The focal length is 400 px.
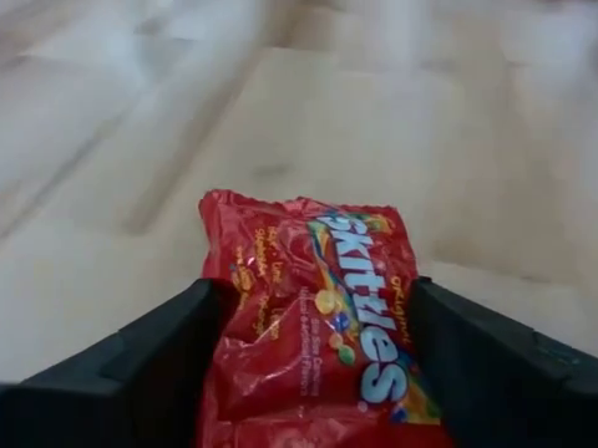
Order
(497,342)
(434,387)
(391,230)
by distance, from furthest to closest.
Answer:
(391,230) > (434,387) > (497,342)

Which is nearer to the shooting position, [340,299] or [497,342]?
[497,342]

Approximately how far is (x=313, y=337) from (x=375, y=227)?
4.4 cm

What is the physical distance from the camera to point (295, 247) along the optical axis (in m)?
0.109

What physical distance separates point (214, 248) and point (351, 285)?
3.9cm

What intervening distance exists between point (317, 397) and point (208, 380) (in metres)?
0.024

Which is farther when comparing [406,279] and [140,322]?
[406,279]

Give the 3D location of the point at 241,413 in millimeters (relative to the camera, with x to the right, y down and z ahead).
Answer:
(-12, 40, 83)

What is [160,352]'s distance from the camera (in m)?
0.068

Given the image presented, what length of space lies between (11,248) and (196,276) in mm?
66

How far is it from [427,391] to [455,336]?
0.017m

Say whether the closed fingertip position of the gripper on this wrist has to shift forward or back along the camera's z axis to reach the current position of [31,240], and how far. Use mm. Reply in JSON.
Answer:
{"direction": "forward", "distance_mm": 26}

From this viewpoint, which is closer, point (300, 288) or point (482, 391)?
point (482, 391)

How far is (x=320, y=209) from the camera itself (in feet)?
0.409

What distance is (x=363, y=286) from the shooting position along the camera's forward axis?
0.104m

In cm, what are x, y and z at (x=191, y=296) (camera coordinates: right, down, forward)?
(-2.5, 1.7, 9.3)

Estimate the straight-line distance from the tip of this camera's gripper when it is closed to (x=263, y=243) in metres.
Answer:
0.020

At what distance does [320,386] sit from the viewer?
0.086 meters

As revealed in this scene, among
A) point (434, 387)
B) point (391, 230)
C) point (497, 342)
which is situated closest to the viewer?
point (497, 342)

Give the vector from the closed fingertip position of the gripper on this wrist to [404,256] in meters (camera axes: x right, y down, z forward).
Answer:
(0.026, -0.011, 0.007)

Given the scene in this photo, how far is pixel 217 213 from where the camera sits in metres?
0.119

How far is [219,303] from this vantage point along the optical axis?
0.100 m

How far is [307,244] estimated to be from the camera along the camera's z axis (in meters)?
0.110

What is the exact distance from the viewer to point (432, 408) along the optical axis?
0.090 m

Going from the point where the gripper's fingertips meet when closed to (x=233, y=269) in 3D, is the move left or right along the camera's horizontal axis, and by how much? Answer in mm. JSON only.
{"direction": "left", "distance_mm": 21}

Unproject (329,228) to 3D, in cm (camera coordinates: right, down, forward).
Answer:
(0.9, 0.1, 11.6)
